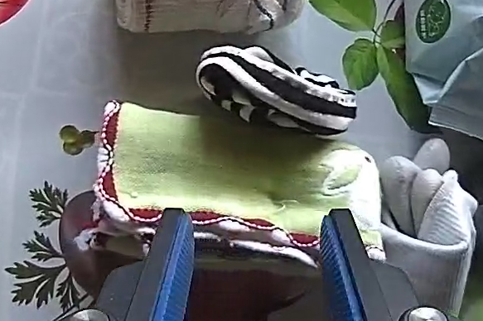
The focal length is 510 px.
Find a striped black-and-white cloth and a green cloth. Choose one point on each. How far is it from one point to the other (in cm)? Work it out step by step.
Striped black-and-white cloth: at (248, 83), depth ≈ 17.2 cm
Green cloth: at (224, 165), depth ≈ 18.5 cm
Gap in the image plane ≈ 3.1 cm
Depth gap = 18.5 - 17.2 = 1.3 cm
Total distance = sqrt(gap in the image plane^2 + depth gap^2) = sqrt(3.1^2 + 1.3^2) = 3.4 cm
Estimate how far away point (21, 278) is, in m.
0.176
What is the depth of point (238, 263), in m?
0.178
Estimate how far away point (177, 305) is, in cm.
9.4
